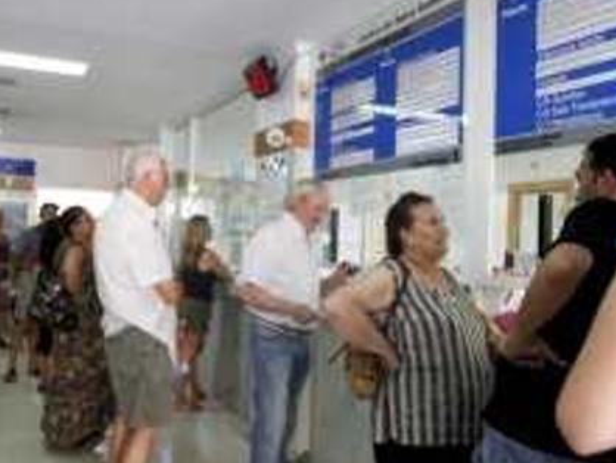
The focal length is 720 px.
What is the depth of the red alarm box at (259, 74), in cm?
472.7
